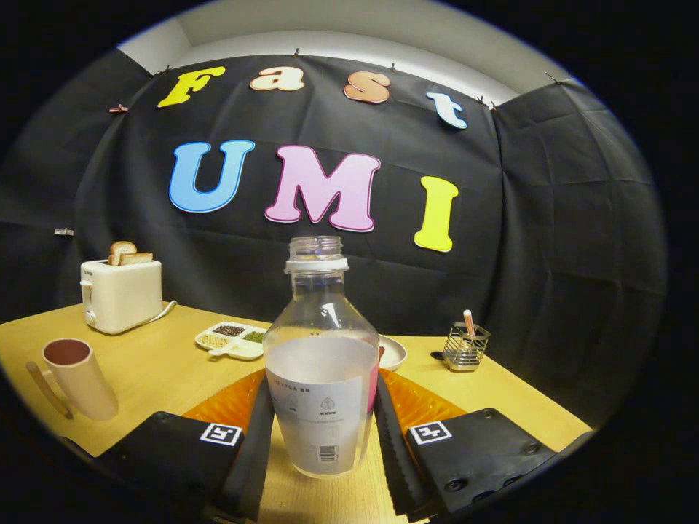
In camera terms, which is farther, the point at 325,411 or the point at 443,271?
the point at 443,271

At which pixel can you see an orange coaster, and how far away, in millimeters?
(223, 404), 82 millimeters

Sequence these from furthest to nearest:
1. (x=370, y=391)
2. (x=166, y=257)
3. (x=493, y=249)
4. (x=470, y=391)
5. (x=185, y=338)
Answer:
(x=493, y=249) → (x=166, y=257) → (x=185, y=338) → (x=470, y=391) → (x=370, y=391)

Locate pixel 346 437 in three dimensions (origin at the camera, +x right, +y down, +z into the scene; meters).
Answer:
(0.001, 0.106, 0.094)

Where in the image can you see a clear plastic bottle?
[321, 364]

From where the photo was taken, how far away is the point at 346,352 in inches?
3.84

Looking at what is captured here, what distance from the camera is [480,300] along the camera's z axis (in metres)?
0.82

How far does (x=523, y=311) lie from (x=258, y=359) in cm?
89.0

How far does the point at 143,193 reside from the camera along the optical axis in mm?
610

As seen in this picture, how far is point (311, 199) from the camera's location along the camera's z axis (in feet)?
2.32

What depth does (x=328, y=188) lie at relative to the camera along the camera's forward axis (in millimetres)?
715

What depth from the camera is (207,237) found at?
0.66m

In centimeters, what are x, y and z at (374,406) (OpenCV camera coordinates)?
(1.6, 9.2, 10.9)

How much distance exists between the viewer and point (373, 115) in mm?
737

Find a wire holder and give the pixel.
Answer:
(465, 345)

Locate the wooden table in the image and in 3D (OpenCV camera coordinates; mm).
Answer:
(161,364), at (-305, 193, 264)

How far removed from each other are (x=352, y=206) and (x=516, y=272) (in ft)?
2.25

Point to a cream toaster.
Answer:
(120, 295)

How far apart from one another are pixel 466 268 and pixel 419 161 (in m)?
0.47

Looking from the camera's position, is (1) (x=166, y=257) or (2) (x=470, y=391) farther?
(1) (x=166, y=257)

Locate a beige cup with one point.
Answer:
(77, 378)

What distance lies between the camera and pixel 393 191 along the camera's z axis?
2.459 ft

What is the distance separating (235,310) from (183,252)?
28.5cm
